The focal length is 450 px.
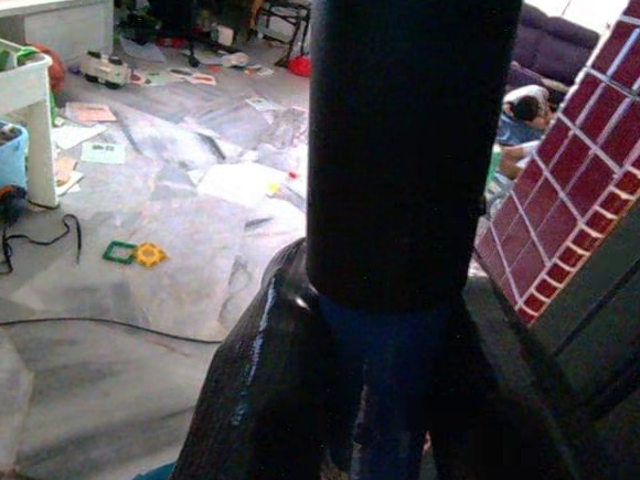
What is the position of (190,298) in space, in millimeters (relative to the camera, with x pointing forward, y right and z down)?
(1096, -314, 142)

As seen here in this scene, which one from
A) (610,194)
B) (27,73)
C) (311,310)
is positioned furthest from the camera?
(27,73)

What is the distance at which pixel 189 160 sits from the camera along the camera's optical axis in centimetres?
156.6

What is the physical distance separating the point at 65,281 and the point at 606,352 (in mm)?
1046

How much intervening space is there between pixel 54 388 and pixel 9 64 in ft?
2.12

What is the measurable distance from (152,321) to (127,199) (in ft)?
1.53

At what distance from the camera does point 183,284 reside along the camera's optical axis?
1124 mm

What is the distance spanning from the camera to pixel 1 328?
90.8 cm

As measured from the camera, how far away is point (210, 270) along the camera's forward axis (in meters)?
1.18

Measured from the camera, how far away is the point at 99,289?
3.415 feet

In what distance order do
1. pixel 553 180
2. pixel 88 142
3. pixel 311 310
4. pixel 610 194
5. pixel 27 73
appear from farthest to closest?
pixel 88 142 > pixel 27 73 > pixel 553 180 > pixel 610 194 > pixel 311 310

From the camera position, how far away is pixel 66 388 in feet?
2.81

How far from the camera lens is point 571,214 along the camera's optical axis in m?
0.40

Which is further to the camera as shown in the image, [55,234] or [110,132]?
[110,132]

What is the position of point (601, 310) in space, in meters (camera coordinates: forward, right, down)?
(0.383, 0.242, 0.061)

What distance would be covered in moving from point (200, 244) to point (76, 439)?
1.872ft

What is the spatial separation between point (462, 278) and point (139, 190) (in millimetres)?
1424

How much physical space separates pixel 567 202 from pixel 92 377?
0.88 meters

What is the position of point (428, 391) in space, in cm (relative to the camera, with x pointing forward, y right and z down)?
(7.0, 1.7, 2.3)

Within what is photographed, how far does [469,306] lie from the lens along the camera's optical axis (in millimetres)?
68

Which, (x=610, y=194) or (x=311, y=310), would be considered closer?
(x=311, y=310)

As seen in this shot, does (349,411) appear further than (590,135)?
No

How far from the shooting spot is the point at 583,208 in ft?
1.26
